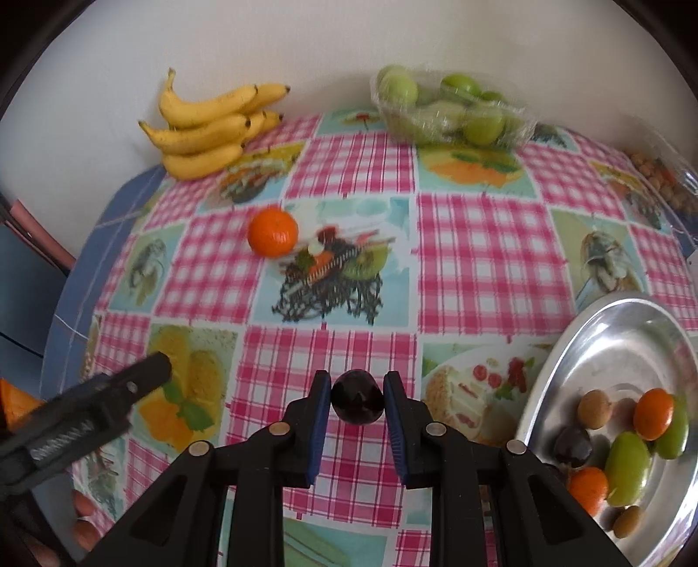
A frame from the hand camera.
Of the spot at pixel (x=151, y=432) and the spot at pixel (x=540, y=148), is the latter farther from the camera? Yes or no? -> yes
Does the spot at pixel (x=350, y=513) lie beyond 20 centimetres of the camera? Yes or no? -> no
For this image, determine the depth of the spot at pixel (x=154, y=283). Answer in centimetres. Number only. -> 23.5
How far off is the spot at pixel (x=154, y=283) from the spot at pixel (x=327, y=437)? Answer in centimetres. Number only. -> 24.4
Distance between the spot at pixel (x=258, y=400) and the spot at pixel (x=540, y=148) please
Answer in centimetres. Number only. -> 39.5
Estimate the distance between the camera and the spot at pixel (x=369, y=261). Answer in centimetres. Number only. -> 19.4
what is distance of the spot at pixel (x=258, y=400) to the camera
Answer in centimetres. Number only. -> 16.6
How far does the spot at pixel (x=327, y=437) lie from the point of view of this shot? Answer in centimetres. Number only. -> 14.9
